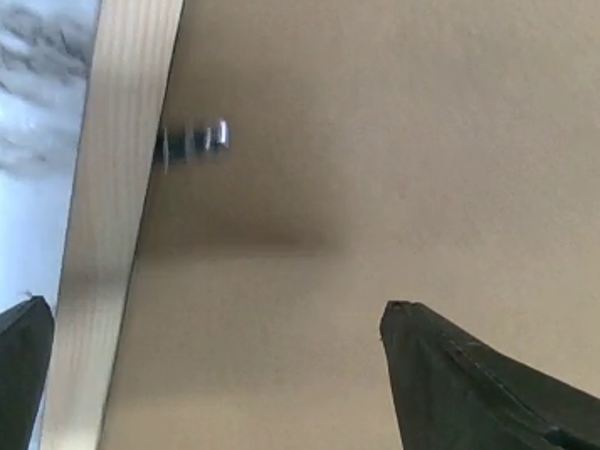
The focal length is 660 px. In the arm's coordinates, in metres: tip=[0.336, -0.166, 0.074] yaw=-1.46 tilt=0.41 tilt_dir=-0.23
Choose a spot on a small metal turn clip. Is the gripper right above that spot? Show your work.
Small metal turn clip: pixel (192, 143)
Where the gripper would land: (206, 225)
Gap right in the image ≈ -0.002 m
Gap up in the image ≈ 0.024 m
Image right, in the arm's axes = (cos(yaw), sin(yaw)) = (cos(-1.46), sin(-1.46)) = (0.111, -0.994)
Image up, in the arm's axes = (-sin(yaw), cos(yaw)) = (0.994, 0.111)
Move = gap right × image right + gap up × image up = -0.002 × (0.111, -0.994) + 0.024 × (0.994, 0.111) = (0.024, 0.005) m
New position = tip + move = (0.336, -0.166) + (0.024, 0.005) = (0.360, -0.161) m
Length of the move = √(0.024² + 0.005²) = 0.025 m
Lined up (within 0.02 m)? 0.025 ≥ 0.02, so no
